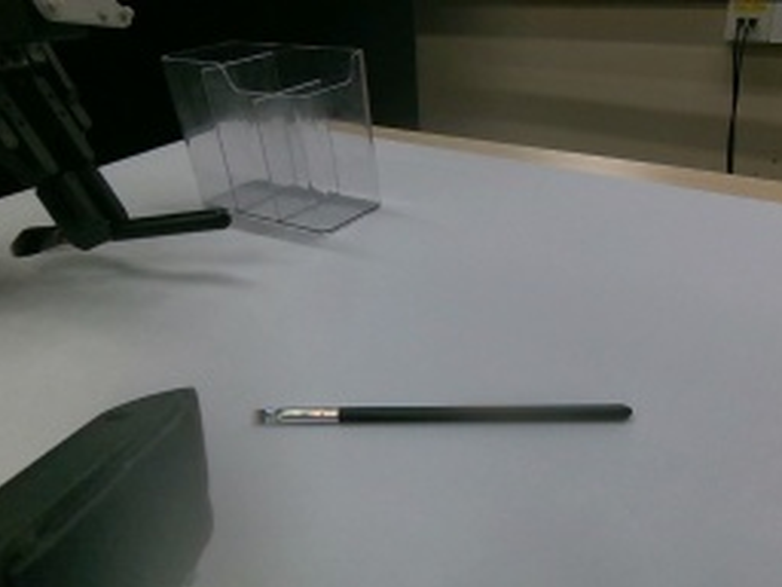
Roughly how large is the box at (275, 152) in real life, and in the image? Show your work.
Actual size ≈ 12.7 cm
Edges: (262, 45), (285, 227)
Size in pixels = sqrt((285 - 262)^2 + (227 - 45)^2) = 183 px
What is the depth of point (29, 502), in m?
0.061
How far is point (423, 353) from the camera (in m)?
0.304
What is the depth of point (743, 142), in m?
1.423
